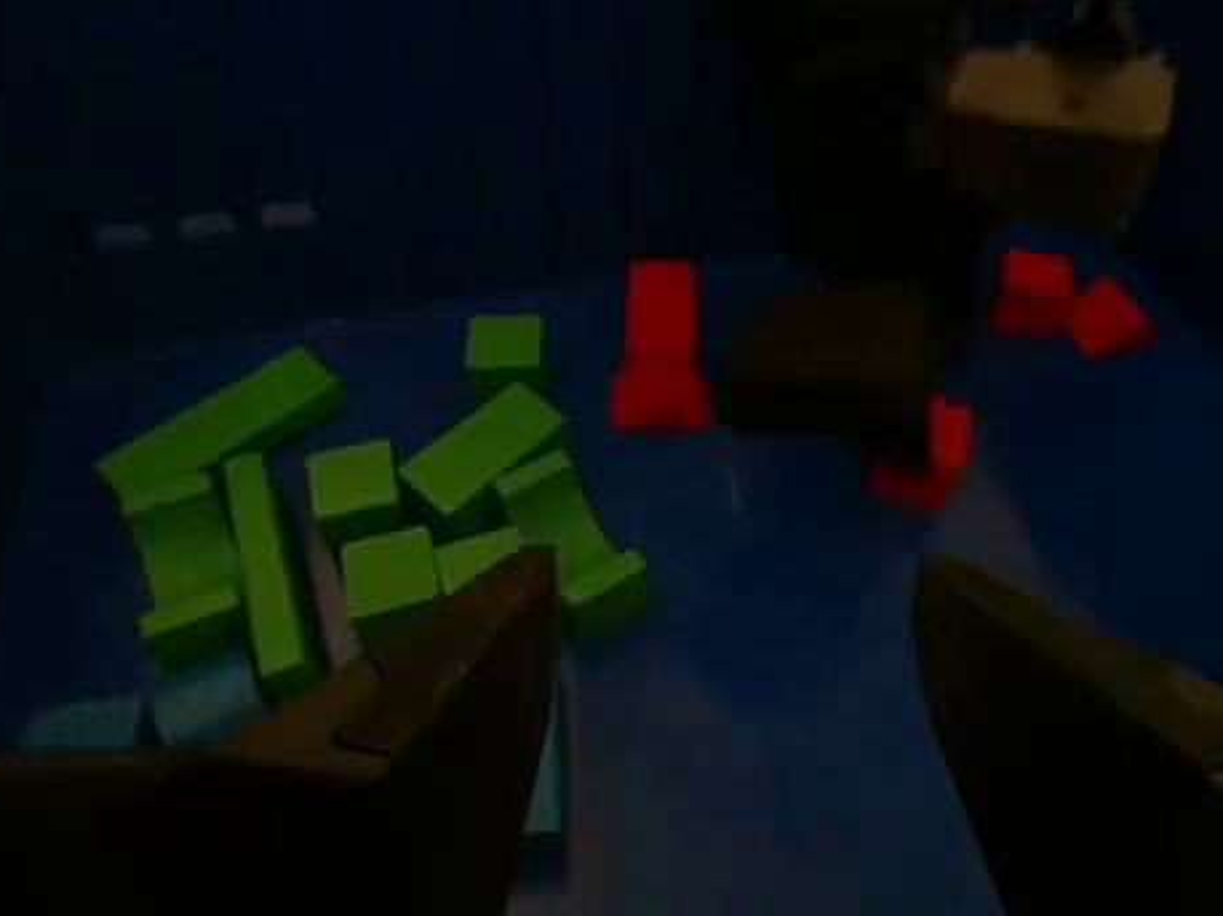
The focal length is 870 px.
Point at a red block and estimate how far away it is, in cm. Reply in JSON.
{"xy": [1112, 329], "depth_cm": 40.1}
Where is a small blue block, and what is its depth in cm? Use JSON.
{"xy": [204, 703], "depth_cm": 26.3}
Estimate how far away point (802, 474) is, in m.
0.358
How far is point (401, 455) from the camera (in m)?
0.357
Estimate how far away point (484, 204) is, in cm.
37.9
